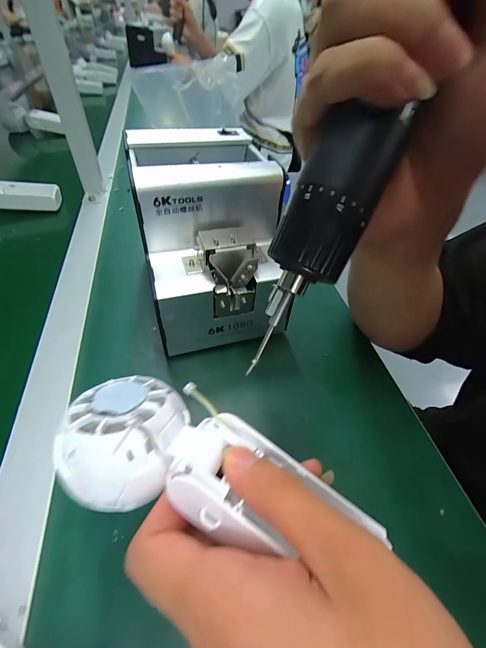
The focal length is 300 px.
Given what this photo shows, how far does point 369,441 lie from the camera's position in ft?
0.901

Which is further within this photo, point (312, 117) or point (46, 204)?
point (46, 204)

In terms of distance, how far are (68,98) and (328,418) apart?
51.6cm

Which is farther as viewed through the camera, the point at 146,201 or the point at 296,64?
the point at 296,64

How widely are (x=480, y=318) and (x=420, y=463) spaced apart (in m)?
0.136

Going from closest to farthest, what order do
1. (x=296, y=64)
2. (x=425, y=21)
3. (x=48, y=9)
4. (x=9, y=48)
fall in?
1. (x=425, y=21)
2. (x=48, y=9)
3. (x=296, y=64)
4. (x=9, y=48)

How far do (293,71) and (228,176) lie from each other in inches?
48.25

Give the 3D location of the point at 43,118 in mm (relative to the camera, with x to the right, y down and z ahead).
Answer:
(-436, -450, 655)

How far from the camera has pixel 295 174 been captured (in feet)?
4.790

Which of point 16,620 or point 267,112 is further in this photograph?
point 267,112

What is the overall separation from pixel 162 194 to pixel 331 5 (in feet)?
0.518

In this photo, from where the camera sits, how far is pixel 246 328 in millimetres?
292

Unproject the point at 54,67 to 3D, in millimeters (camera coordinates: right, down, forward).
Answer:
(-233, -316, 369)

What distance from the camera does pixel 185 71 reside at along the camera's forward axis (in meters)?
0.415

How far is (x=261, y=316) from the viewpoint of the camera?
0.287m

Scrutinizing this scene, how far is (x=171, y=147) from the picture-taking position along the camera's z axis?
280 mm

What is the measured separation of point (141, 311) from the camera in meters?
0.302

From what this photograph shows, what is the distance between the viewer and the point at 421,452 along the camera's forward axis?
0.255m

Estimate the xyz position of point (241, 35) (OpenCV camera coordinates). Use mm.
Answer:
(-3, -820, 851)

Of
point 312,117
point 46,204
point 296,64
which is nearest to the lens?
point 312,117

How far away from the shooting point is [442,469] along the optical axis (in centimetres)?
24.1

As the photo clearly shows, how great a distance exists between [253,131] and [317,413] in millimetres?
1190

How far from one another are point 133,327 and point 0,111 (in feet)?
2.372
